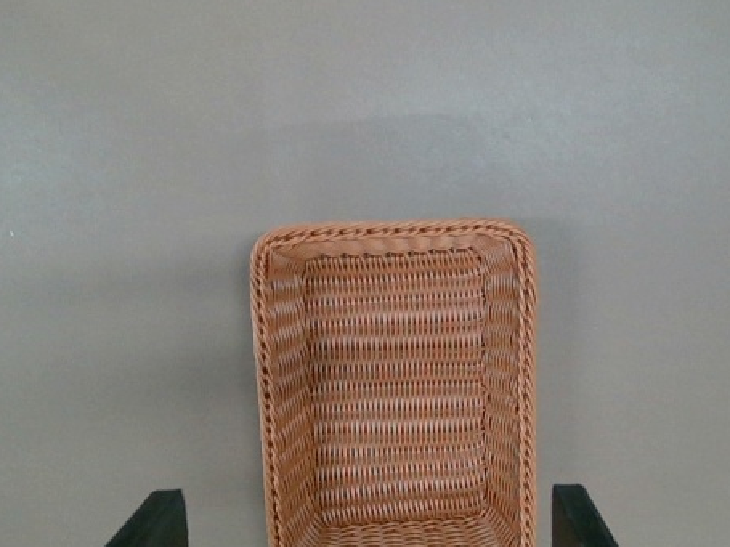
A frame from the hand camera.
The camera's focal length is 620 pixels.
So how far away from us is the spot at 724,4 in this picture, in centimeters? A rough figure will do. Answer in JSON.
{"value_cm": 52}
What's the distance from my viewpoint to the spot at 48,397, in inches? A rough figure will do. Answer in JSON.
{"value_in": 25}
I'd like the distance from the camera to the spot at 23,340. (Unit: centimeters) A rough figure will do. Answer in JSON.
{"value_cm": 62}
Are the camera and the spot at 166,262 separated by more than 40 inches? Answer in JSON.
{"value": false}
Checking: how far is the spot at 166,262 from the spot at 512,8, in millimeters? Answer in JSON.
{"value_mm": 393}
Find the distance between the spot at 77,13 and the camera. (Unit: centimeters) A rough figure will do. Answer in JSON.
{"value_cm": 57}
